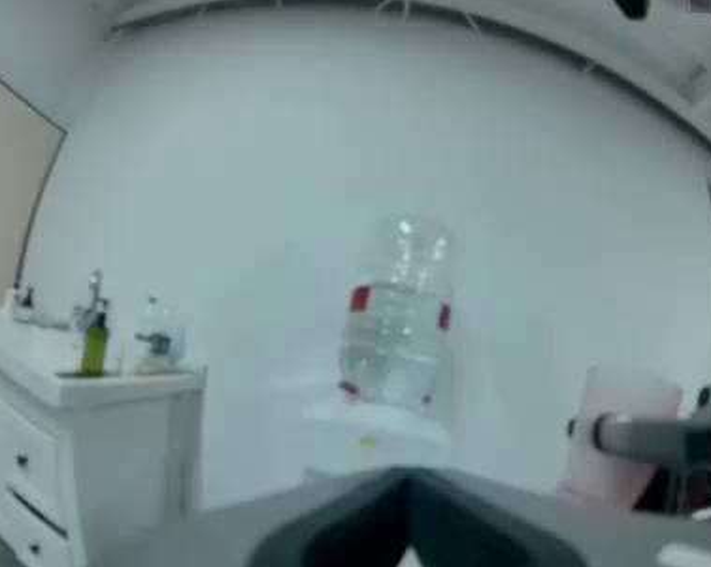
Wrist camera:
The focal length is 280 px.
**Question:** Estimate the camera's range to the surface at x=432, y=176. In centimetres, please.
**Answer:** Approx. 107.6cm.

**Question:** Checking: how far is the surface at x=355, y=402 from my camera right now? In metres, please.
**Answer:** Approx. 0.566m.

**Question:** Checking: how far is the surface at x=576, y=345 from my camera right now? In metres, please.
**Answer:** Approx. 0.874m.

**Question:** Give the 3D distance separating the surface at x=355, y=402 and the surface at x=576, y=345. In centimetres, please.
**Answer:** Approx. 90.5cm.

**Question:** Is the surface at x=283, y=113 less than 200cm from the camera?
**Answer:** Yes.

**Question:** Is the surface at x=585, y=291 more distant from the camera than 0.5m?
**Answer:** Yes.

